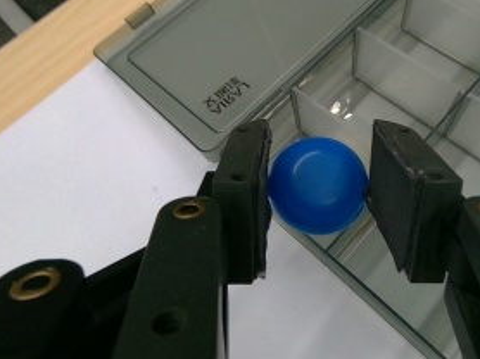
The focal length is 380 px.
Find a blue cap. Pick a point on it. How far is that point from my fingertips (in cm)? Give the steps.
Where the fingertips would meet: at (327, 176), depth ~ 11.4 cm
Blue cap: at (316, 187), depth ~ 9.8 cm
Forward = object depth - fingertip depth = 9.8 - 11.4 = -1.6 cm
Right of the fingertips ~ -0.4 cm
Down from the fingertips ~ 0.2 cm
Straight-line distance = sqrt(forward**2 + right**2 + down**2) = sqrt((-1.6)**2 + (-0.4)**2 + 0.2**2) = 1.7 cm
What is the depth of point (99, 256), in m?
0.198
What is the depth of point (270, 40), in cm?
24.5
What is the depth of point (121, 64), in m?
0.241
